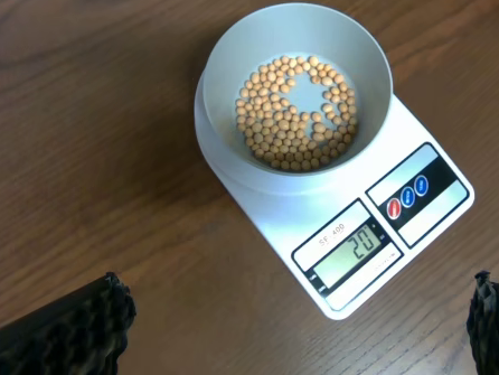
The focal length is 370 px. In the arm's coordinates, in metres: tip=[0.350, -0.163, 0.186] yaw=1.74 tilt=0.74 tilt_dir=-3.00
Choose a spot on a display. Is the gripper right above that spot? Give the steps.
Display: at (357, 247)
Going straight down, the gripper lands at: (294, 287)
Error right in the image ≈ 0.046 m
Error up in the image ≈ 0.029 m
Image right, in the arm's axes = (cos(yaw), sin(yaw)) = (cos(1.74), sin(1.74)) = (-0.168, 0.986)
Image up, in the arm's axes = (-sin(yaw), cos(yaw)) = (-0.986, -0.168)
Move = error right × image right + error up × image up = 0.046 × (-0.168, 0.986) + 0.029 × (-0.986, -0.168) = (-0.036, 0.040) m
Target = tip + move = (0.350, -0.163) + (-0.036, 0.040) = (0.314, -0.123) m
Distance to move = √((-0.036)² + 0.040²) = 0.054 m
Lined up (within 0.02 m)? 0.054 ≥ 0.02, so no
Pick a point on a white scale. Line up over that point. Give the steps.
White scale: at (349, 219)
Going straight down, the gripper lands at: (294, 287)
Error right in the image ≈ 0.040 m
Error up in the image ≈ 0.050 m
Image right, in the arm's axes = (cos(yaw), sin(yaw)) = (cos(1.74), sin(1.74)) = (-0.168, 0.986)
Image up, in the arm's axes = (-sin(yaw), cos(yaw)) = (-0.986, -0.168)
Move = error right × image right + error up × image up = 0.040 × (-0.168, 0.986) + 0.050 × (-0.986, -0.168) = (-0.056, 0.031) m
Target = tip + move = (0.350, -0.163) + (-0.056, 0.031) = (0.294, -0.132) m
Distance to move = √((-0.056)² + 0.031²) = 0.064 m
Lined up to begin with (within 0.02 m)? 0.064 ≥ 0.02, so no
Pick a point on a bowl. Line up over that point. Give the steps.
Bowl: at (294, 29)
Going straight down, the gripper lands at: (294, 287)
Error right in the image ≈ -0.003 m
Error up in the image ≈ 0.177 m
Image right, in the arm's axes = (cos(yaw), sin(yaw)) = (cos(1.74), sin(1.74)) = (-0.168, 0.986)
Image up, in the arm's axes = (-sin(yaw), cos(yaw)) = (-0.986, -0.168)
Move = error right × image right + error up × image up = -0.003 × (-0.168, 0.986) + 0.177 × (-0.986, -0.168) = (-0.174, -0.033) m
Target = tip + move = (0.350, -0.163) + (-0.174, -0.033) = (0.176, -0.196) m
Distance to move = √((-0.174)² + (-0.033)²) = 0.177 m
Lined up to begin with (within 0.02 m)? 0.177 ≥ 0.02, so no
